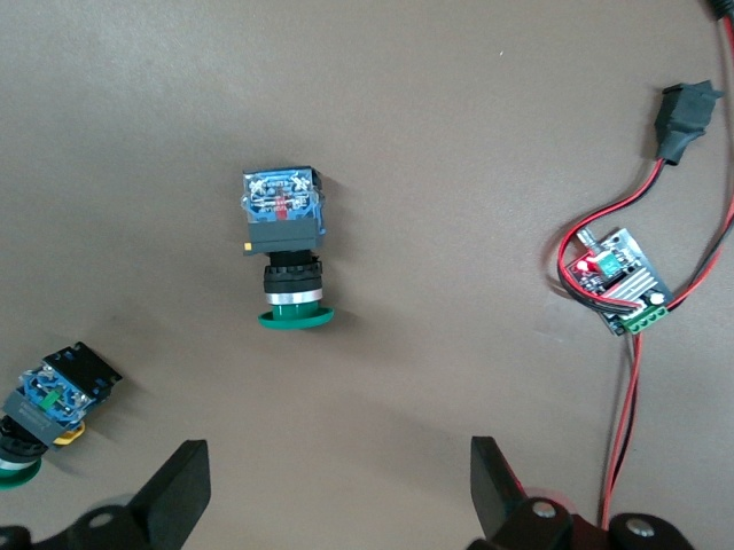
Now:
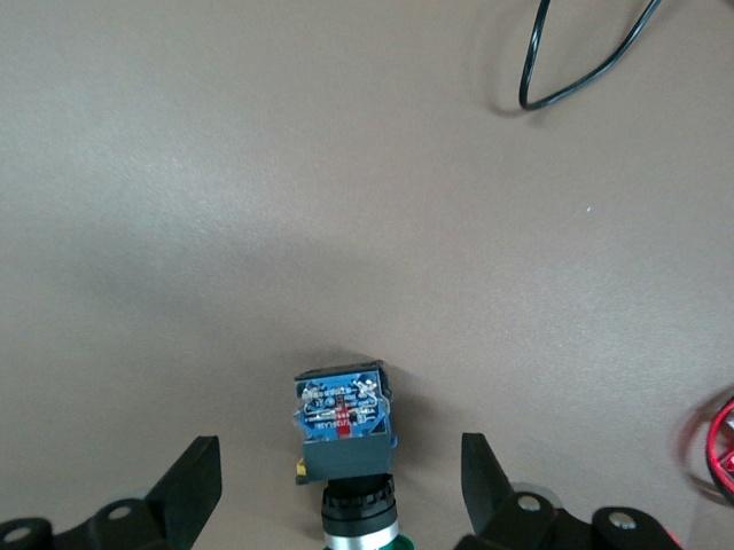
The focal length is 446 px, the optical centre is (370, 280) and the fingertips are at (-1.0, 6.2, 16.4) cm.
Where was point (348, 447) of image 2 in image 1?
[284, 227]
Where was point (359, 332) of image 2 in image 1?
[300, 146]
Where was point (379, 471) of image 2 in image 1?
[308, 247]
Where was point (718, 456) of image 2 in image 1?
[568, 262]
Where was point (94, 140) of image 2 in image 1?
out of view
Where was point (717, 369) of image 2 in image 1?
[579, 197]
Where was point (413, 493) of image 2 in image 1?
[337, 278]
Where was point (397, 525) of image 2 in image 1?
[321, 293]
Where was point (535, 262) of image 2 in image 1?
[451, 98]
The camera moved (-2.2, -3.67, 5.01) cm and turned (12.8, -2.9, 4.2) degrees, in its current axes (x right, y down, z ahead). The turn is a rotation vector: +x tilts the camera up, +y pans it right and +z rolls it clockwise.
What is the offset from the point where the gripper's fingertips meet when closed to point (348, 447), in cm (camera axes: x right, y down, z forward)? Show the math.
In image 1: (284, 227)
Lens distortion: small
With the camera's turn undone = (284, 227) rotated by (-12.8, 2.9, -4.2) degrees = (307, 333)
Shift in y = 333 - 447 = -114 px
Pixels from centre = 333 - 280 = 53 px
Depth = (focal length · move down - pixels from centre · move ahead) / shift = (446 · (-3.67) - 53 · 5.01) / (-114) = (-1636.82 - 265.53) / (-114) = -1902.35 / (-114) = 16.7 cm
Right of the camera = (x - centre x) · depth / focal length = (348 - 370) · 16.7 / 446 = -0.8 cm
Down from the camera = (y - centre y) · depth / focal length = (447 - 280) · 16.7 / 446 = 6.3 cm
From the fingertips = (right, down, depth) - fingertips = (-0.8, 6.3, 16.7) - (-1.0, 6.2, 16.4) = (0.2, 0.1, 0.3) cm
Would closing now pinch that exact spot? yes
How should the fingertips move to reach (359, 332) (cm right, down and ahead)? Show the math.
In image 1: (300, 146)
Lens distortion: small
With the camera's turn undone = (300, 146) rotated by (-12.8, 2.9, -4.2) degrees = (320, 254)
Shift in y = 254 - 332 = -78 px
Pixels from centre = 254 - 280 = -26 px
Depth = (focal length · move down - pixels from centre · move ahead) / shift = (446 · (-3.67) - (-26) · 5.01) / (-78) = (-1636.82 - (-130.26)) / (-78) = -1506.56 / (-78) = 19.3 cm
Right of the camera = (x - centre x) · depth / focal length = (359 - 370) · 19.3 / 446 = -0.5 cm
Down from the camera = (y - centre y) · depth / focal length = (332 - 280) · 19.3 / 446 = 2.3 cm
From the fingertips = (right, down, depth) - fingertips = (-0.5, 2.3, 19.3) - (-1.0, 6.2, 16.4) = (0.5, -3.9, 2.9) cm
Would closing now pinch that exact spot? no
